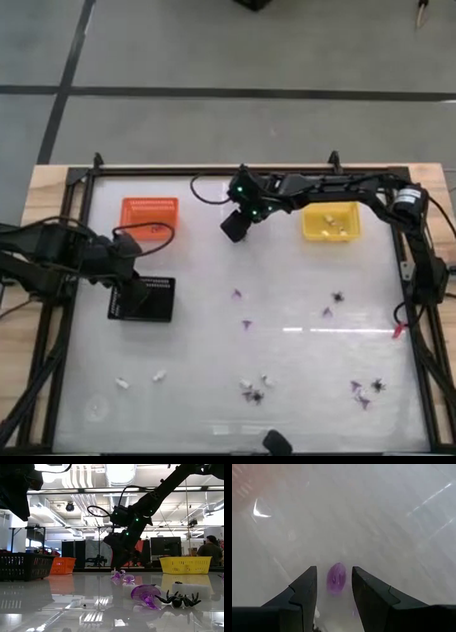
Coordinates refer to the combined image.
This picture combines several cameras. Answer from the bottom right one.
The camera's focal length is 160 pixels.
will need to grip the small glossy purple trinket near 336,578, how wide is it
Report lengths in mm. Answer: 16 mm, roughly.
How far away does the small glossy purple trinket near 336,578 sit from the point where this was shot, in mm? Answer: Estimated at 128 mm.
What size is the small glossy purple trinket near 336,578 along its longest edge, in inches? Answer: I'd guess 1.0 in.
